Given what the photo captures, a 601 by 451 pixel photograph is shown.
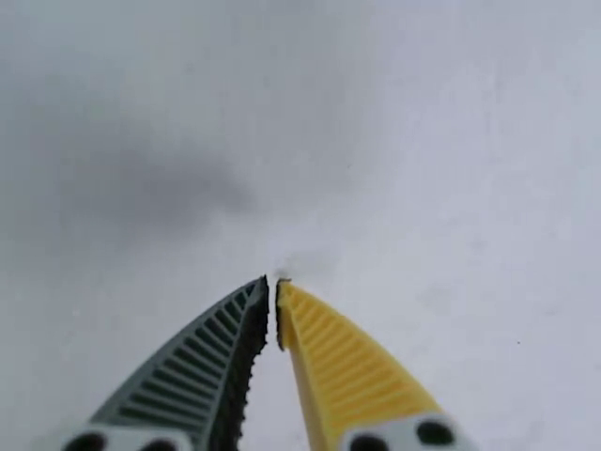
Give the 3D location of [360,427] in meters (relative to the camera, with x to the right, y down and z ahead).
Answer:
(0.011, 0.036, 0.077)

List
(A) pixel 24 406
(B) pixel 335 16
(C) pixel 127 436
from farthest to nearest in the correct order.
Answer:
(B) pixel 335 16 → (A) pixel 24 406 → (C) pixel 127 436

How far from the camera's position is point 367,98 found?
17.7 centimetres

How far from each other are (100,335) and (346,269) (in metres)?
0.094

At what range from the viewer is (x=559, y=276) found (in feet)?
0.627

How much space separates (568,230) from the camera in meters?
0.194

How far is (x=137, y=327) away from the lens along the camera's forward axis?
0.154 meters

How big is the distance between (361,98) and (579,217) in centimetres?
11.6

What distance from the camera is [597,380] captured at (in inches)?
7.59

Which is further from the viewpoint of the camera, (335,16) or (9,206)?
(335,16)

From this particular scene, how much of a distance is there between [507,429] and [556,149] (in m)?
0.127

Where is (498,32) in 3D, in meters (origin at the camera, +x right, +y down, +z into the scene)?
(0.089, -0.088, 0.193)

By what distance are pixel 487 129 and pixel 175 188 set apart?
0.136m

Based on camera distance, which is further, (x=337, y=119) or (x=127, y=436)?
(x=337, y=119)

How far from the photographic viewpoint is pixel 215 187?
0.162 meters

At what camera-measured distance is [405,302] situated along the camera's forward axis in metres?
0.175

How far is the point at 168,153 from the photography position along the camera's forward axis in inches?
6.23

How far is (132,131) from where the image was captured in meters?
0.156

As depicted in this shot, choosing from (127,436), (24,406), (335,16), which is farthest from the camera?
(335,16)

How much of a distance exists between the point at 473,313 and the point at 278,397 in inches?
3.51

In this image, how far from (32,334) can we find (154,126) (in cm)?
8.4

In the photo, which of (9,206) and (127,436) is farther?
(9,206)

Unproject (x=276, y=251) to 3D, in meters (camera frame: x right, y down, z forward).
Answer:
(-0.009, 0.010, 0.166)
